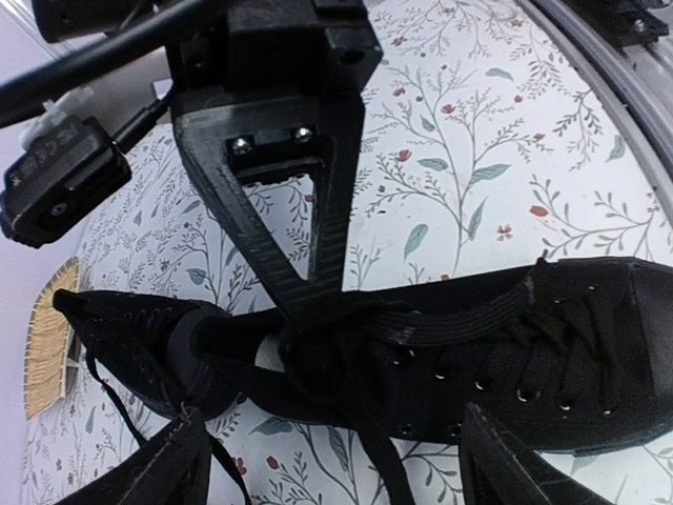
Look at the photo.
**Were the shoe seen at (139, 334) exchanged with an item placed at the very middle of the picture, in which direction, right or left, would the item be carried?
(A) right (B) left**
B

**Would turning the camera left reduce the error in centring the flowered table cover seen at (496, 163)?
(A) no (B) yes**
A

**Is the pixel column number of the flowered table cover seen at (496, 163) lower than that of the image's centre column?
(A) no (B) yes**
A

